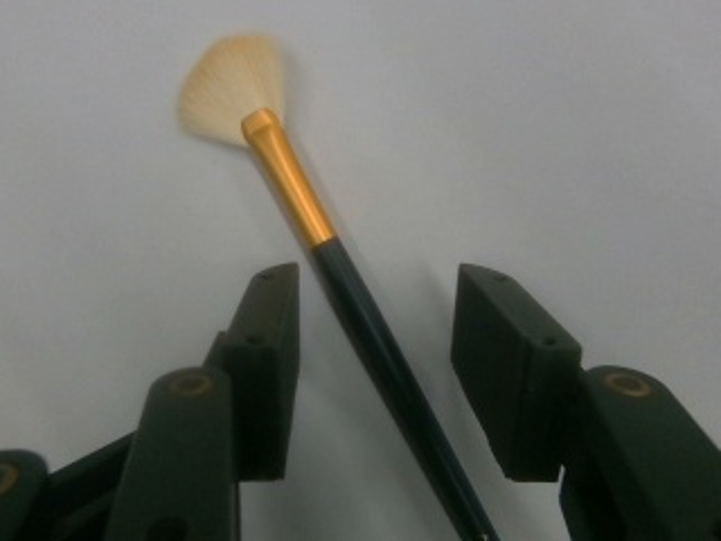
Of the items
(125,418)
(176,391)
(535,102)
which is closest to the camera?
(176,391)

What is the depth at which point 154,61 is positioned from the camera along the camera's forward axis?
12.1 cm

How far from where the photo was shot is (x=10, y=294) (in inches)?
4.31

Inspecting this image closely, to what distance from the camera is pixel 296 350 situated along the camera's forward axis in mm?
90

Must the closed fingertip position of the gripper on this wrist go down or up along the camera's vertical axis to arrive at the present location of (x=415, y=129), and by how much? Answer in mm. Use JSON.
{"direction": "up", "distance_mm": 42}

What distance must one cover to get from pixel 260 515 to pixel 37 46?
0.127 m

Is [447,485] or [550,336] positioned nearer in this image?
[550,336]

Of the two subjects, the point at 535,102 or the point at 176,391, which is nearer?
the point at 176,391

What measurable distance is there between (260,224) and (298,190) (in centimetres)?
1.2

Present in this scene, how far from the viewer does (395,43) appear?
0.127m

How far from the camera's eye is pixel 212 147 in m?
0.119

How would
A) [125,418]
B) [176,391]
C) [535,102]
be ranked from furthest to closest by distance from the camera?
[535,102] > [125,418] > [176,391]

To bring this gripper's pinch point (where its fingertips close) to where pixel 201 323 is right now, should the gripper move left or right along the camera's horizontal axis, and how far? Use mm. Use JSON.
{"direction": "left", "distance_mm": 39}

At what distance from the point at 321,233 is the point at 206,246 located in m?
0.028

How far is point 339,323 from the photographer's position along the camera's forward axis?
11.5 cm

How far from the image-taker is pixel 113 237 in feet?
0.372

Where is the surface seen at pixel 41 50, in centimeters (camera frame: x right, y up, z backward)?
(-8.1, 5.6, -11.9)

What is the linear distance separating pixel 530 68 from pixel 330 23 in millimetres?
53

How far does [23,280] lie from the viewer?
0.361ft

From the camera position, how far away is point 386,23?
0.128 meters

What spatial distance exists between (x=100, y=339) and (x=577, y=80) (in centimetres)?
13.5

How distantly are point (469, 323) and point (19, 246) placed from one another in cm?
10.4

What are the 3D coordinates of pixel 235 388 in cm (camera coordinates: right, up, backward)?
(-1.8, -1.7, -7.1)

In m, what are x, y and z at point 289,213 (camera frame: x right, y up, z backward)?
(-0.017, 0.014, -0.116)

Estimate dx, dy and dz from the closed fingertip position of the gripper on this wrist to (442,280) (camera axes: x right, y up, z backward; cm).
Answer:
(1.7, 0.4, -0.6)

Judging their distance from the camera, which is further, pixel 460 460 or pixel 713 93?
pixel 713 93

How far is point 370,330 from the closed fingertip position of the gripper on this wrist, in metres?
0.007
